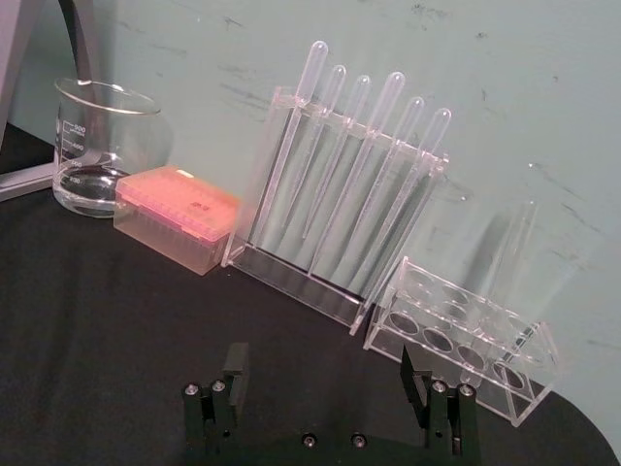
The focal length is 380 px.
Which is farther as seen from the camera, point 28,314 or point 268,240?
point 268,240

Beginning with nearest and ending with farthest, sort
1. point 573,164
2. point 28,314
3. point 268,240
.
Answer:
point 28,314
point 573,164
point 268,240

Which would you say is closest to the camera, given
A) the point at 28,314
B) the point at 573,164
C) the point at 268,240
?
the point at 28,314

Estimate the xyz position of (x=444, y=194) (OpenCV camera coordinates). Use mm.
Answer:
(134, -38, 373)

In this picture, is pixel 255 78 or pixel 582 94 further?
pixel 255 78

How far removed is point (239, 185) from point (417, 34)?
236 millimetres

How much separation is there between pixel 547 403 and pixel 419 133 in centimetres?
30.6

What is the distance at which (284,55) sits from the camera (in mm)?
371

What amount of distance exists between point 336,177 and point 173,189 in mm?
167

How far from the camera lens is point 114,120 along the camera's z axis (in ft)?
1.137

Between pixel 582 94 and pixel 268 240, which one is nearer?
pixel 582 94

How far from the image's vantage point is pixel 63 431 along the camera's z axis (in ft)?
0.700

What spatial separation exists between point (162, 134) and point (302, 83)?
0.599ft

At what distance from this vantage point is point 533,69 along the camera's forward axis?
0.314 m

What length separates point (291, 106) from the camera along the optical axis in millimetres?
362

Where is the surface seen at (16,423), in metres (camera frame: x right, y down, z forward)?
(-0.160, 0.105, 0.208)

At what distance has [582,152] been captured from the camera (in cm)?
32.5

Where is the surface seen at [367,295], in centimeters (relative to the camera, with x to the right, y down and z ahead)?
(6.5, 6.9, 42.4)

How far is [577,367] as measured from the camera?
1.298 feet

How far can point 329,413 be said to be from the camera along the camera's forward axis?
0.287 m

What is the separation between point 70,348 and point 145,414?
0.236 ft

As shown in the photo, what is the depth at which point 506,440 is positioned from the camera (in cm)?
32.5

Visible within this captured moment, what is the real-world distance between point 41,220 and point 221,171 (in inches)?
7.17
